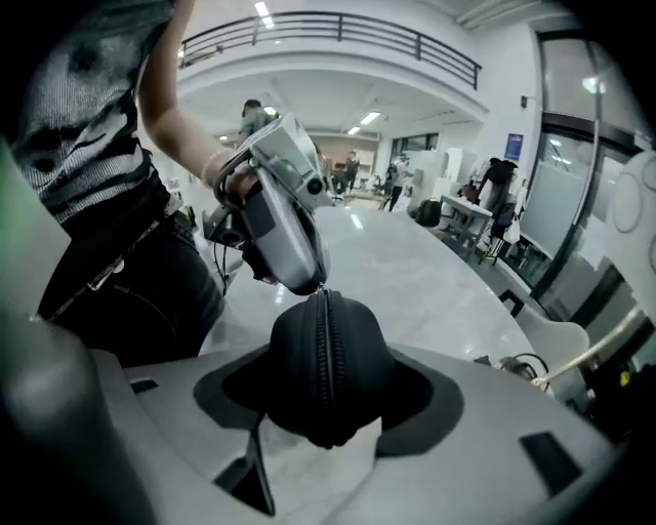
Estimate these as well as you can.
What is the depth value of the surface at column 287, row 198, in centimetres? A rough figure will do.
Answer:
13 centimetres or so.
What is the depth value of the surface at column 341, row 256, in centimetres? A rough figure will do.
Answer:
40 centimetres or so.
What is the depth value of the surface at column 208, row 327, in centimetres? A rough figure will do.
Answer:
21 centimetres or so.
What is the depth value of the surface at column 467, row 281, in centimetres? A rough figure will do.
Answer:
35 centimetres or so.
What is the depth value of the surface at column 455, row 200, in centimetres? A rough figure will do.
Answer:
166 centimetres or so.
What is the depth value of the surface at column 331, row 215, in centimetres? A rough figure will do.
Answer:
65 centimetres or so.
